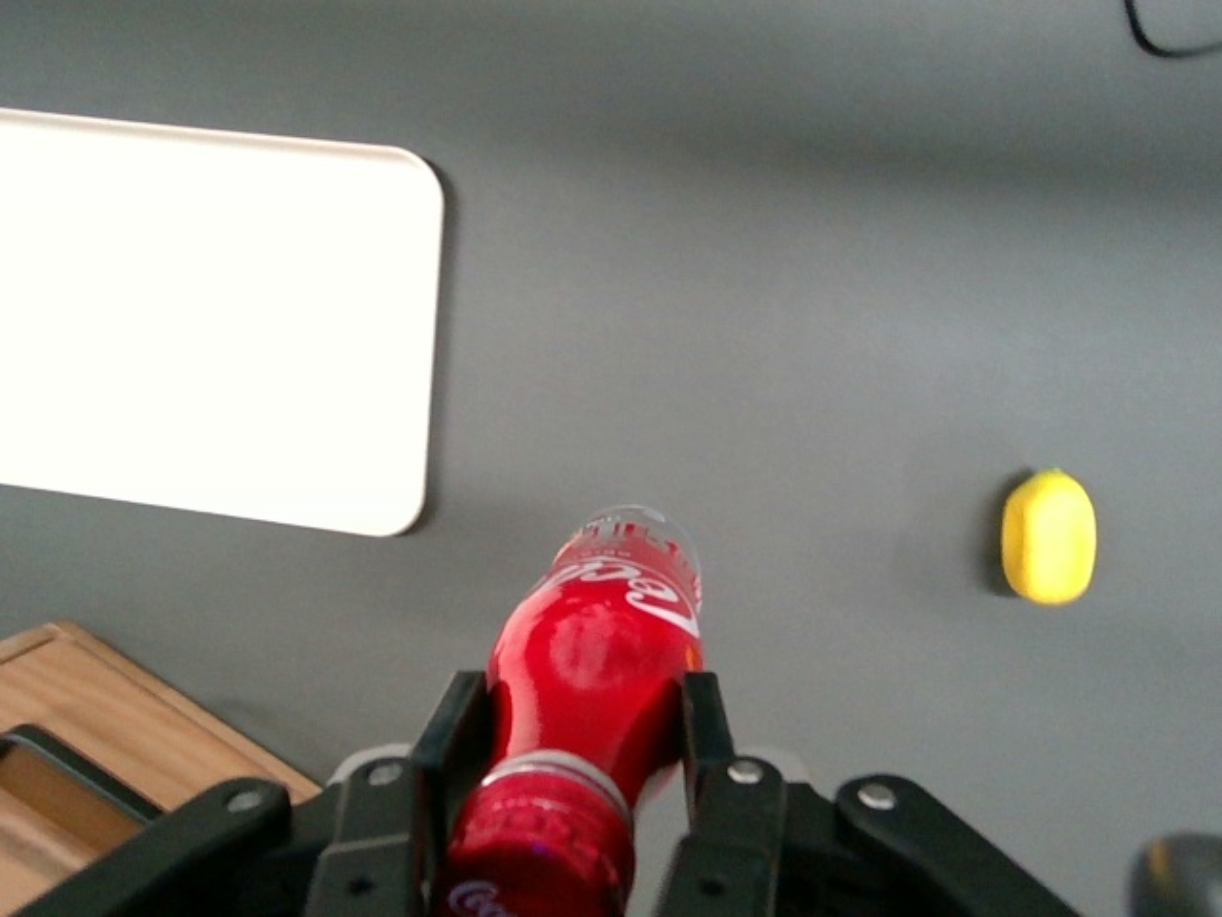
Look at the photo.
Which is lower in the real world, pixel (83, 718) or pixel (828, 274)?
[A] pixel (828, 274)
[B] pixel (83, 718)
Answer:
A
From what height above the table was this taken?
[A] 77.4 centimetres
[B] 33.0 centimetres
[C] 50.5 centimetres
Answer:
C
